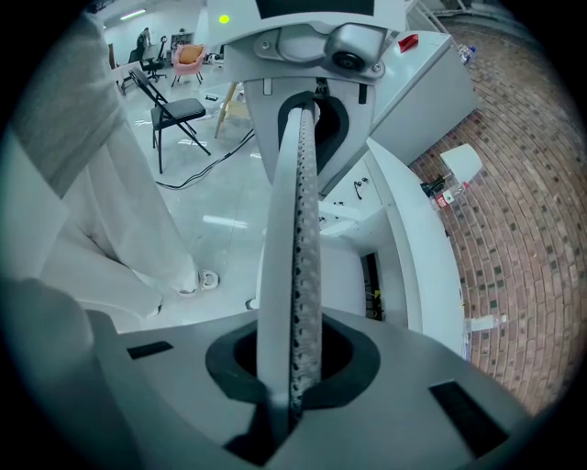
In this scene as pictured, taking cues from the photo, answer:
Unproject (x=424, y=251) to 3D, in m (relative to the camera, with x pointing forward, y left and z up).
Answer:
(0.344, -0.402, -0.047)

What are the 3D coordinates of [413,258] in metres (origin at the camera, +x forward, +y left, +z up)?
(0.308, -0.315, -0.058)

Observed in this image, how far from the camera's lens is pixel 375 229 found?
2.101 ft

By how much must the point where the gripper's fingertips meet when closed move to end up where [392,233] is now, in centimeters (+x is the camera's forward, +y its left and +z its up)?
(56.5, -52.9, 7.3)

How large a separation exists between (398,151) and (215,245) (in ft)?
4.68

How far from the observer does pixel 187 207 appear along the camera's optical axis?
794 millimetres

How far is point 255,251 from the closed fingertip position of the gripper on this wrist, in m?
0.82

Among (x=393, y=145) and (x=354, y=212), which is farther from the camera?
(x=393, y=145)

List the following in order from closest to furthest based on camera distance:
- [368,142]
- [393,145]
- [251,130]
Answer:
1. [368,142]
2. [393,145]
3. [251,130]

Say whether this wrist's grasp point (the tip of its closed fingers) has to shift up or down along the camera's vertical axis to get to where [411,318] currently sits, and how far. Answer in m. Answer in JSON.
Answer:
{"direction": "down", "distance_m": 0.178}

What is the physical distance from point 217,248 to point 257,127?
2.804 ft

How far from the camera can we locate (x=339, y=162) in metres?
0.12

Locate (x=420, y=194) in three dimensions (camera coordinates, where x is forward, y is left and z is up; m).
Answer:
(0.546, -0.627, 0.219)

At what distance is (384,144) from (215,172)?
50.77 inches

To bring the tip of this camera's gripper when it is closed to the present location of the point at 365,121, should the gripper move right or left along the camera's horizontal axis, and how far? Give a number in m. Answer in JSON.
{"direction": "right", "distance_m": 0.060}

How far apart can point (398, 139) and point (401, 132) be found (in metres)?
0.05

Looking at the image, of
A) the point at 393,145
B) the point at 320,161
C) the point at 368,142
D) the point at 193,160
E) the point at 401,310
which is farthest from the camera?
the point at 193,160

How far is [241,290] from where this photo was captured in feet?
2.51

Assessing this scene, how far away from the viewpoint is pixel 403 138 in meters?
0.67

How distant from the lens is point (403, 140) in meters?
0.69

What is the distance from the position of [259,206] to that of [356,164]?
71.9 centimetres

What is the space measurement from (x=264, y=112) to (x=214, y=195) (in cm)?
103.0

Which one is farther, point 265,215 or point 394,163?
point 265,215

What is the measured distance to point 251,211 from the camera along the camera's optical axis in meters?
0.97

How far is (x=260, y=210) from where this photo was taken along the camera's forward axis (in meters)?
1.00

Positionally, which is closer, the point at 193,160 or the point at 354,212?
the point at 354,212

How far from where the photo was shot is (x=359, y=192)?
59.9cm
